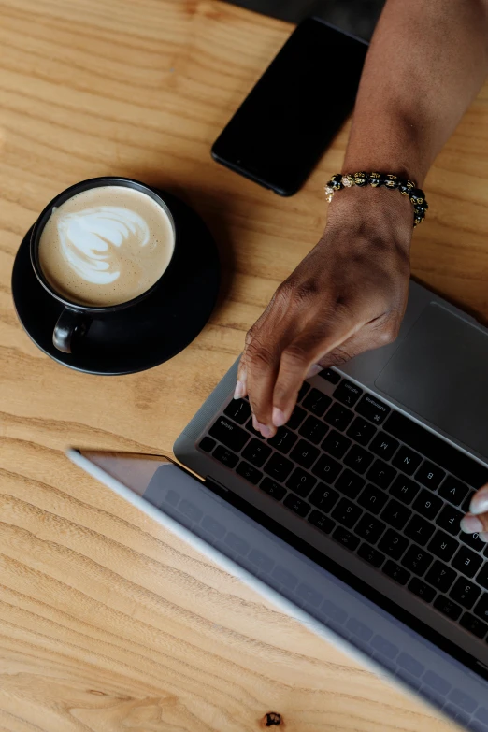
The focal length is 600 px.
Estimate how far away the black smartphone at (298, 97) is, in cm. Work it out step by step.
Edges: (349, 35), (248, 179)
True size across the view ≈ 17.9 cm
Apparent size = sqrt((349 - 248)^2 + (179 - 35)^2) = 176 px
Depth = focal length * true size / apparent size = 600 * 17.9 / 176 = 61.0 cm
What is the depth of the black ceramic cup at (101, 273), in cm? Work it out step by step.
Edges: (70, 196), (70, 353)
True size across the view ≈ 13.4 cm
Apparent size = 353 - 196 = 157 px
Depth = focal length * true size / apparent size = 600 * 13.4 / 157 = 51.2 cm
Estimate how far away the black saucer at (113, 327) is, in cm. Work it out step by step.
Edges: (11, 276), (220, 276)
True size across the view ≈ 19.2 cm
Apparent size = 220 - 11 = 209 px
Depth = focal length * true size / apparent size = 600 * 19.2 / 209 = 55.1 cm
